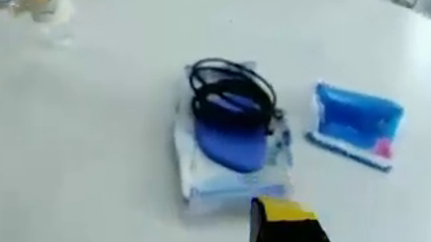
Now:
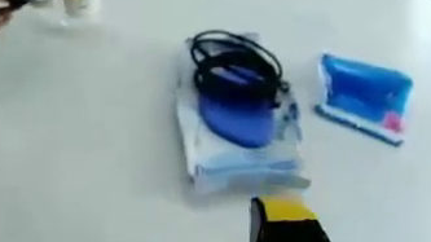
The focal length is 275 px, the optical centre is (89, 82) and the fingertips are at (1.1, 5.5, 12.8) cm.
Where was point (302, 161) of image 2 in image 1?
[292, 186]
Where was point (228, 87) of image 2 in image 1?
[223, 114]
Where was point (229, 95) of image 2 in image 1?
[225, 121]
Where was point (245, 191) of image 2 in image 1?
[237, 213]
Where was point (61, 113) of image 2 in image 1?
[58, 131]
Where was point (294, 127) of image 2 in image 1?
[286, 153]
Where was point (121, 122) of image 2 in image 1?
[118, 143]
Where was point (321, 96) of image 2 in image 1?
[313, 124]
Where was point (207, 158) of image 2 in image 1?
[202, 181]
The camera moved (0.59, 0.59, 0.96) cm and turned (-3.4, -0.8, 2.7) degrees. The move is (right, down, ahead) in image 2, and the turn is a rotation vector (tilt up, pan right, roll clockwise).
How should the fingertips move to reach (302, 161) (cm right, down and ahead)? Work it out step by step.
Match in image 1: (292, 186)
Lens distortion: too large to triangulate
Depth by eye ~ 16.6 cm
Right of the camera ~ 17.1 cm
Down from the camera ~ 6.4 cm
From the fingertips = (right, down, depth) - fingertips = (17.1, 6.4, 16.6) - (1.1, 5.5, 12.8) = (16.0, 0.9, 3.8) cm
Would closing now pinch that exact spot? no
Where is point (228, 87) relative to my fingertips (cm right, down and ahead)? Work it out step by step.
Match in image 1: (223, 114)
Lens distortion: too large to triangulate
Depth by eye ~ 24.2 cm
Right of the camera ~ 13.4 cm
Down from the camera ~ 0.5 cm
From the fingertips = (right, down, depth) - fingertips = (13.4, 0.5, 24.2) - (1.1, 5.5, 12.8) = (12.3, -5.0, 11.4) cm
Would closing now pinch that exact spot? no
